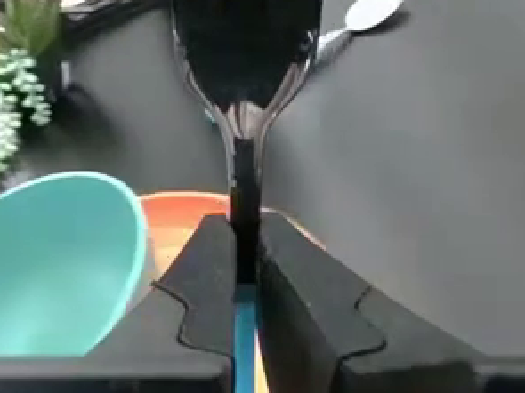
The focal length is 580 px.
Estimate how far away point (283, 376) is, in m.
0.078
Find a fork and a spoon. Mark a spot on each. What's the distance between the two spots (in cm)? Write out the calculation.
Fork: pixel (244, 15), depth ~ 10.4 cm
Spoon: pixel (374, 6), depth ~ 46.8 cm
Offset across the image ~ 16.7 cm
Depth offset = 46.8 - 10.4 = 36.4 cm
Distance = sqrt(offset across the image**2 + depth offset**2) = sqrt(16.7**2 + 36.4**2) = 40.0 cm
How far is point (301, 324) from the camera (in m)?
0.070
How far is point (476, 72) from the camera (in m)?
0.371
